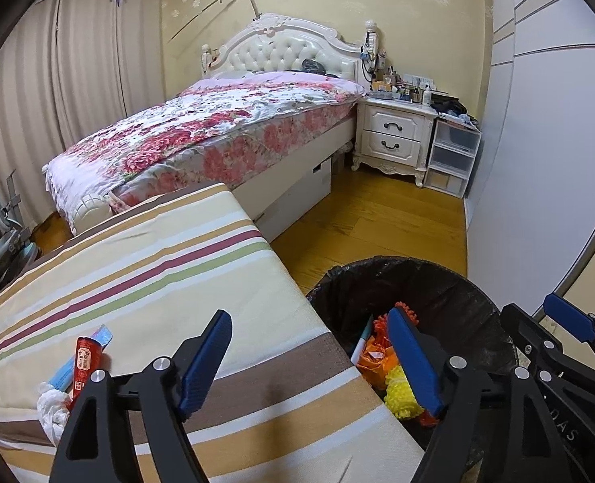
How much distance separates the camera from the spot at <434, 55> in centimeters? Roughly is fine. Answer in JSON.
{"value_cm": 124}

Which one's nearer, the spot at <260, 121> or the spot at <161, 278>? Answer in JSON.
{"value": "spot at <161, 278>"}

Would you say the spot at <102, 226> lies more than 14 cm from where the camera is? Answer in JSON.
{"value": true}

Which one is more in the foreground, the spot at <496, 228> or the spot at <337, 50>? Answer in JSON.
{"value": "spot at <496, 228>"}

